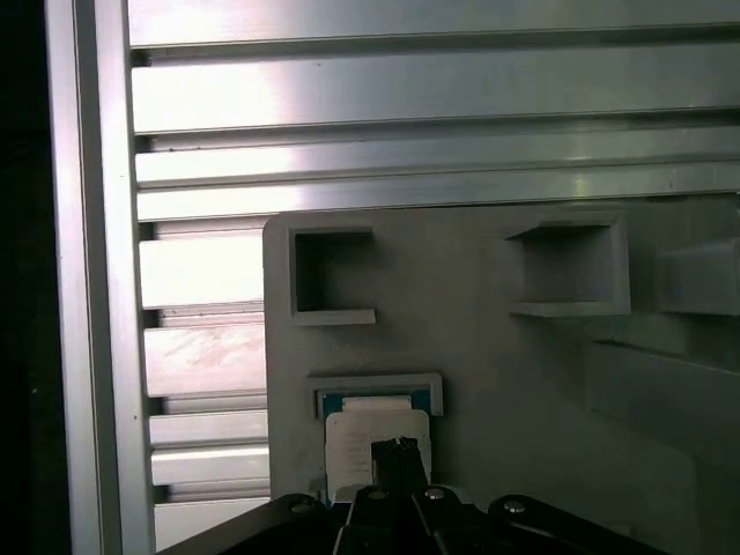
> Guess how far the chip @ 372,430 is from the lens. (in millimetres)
184 mm
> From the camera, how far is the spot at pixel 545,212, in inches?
8.3 in
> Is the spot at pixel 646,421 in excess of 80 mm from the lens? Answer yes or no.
Yes
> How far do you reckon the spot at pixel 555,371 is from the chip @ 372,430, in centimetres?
8.7 cm
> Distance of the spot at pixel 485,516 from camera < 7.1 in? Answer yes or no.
Yes
